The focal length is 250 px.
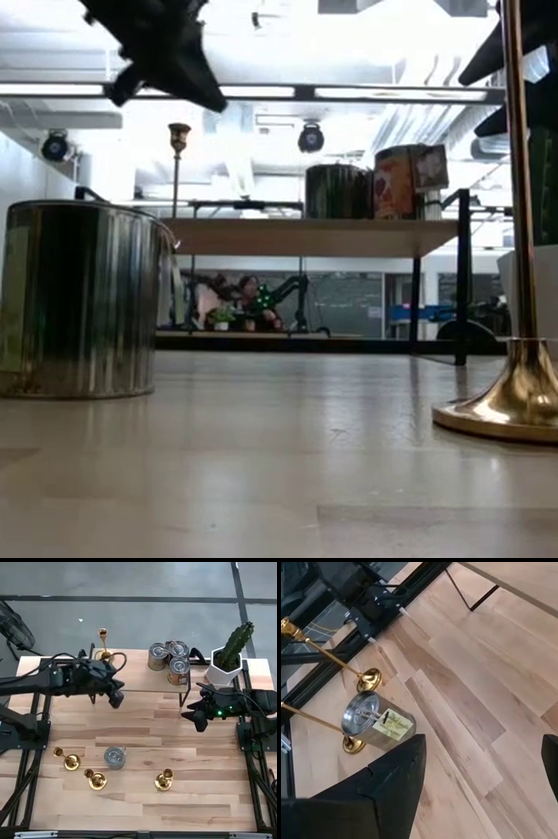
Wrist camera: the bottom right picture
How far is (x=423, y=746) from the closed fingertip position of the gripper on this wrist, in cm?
2.9

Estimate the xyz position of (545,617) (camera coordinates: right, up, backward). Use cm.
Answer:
(20.5, 13.6, -37.7)

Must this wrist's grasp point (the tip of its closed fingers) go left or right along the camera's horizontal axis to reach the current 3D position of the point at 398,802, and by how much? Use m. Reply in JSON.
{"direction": "left", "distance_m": 0.036}

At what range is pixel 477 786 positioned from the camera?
0.322 metres

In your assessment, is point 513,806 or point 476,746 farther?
point 476,746

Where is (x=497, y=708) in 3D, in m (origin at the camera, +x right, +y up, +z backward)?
(0.116, -0.012, -0.357)

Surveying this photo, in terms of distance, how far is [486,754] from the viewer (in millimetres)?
335

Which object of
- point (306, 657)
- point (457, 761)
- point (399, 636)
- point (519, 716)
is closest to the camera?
point (519, 716)

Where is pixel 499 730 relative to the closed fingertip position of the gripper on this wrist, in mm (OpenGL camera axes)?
(82, -24, -234)

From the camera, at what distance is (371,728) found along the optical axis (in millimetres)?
375

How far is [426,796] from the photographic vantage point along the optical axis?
14.32 inches

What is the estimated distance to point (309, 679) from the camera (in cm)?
73.7

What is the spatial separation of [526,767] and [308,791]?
1.433ft

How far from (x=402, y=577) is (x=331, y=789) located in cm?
77.1

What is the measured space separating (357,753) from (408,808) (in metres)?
0.438

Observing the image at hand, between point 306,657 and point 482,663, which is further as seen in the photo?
point 306,657

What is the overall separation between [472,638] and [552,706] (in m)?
0.211

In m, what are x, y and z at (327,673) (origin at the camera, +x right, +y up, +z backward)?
(-0.235, 0.070, -0.704)

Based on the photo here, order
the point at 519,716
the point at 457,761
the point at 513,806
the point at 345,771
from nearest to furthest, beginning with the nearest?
the point at 513,806, the point at 519,716, the point at 457,761, the point at 345,771

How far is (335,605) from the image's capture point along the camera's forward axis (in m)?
0.943

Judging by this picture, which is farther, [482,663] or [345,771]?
[345,771]

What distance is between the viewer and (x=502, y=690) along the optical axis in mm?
366

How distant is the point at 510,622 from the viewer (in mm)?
417

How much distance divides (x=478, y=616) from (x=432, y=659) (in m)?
0.124

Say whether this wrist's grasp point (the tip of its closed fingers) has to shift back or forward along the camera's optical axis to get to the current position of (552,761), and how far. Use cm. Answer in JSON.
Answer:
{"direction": "back", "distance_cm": 1.7}

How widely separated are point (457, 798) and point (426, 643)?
12.74 inches

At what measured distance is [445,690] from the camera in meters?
0.438
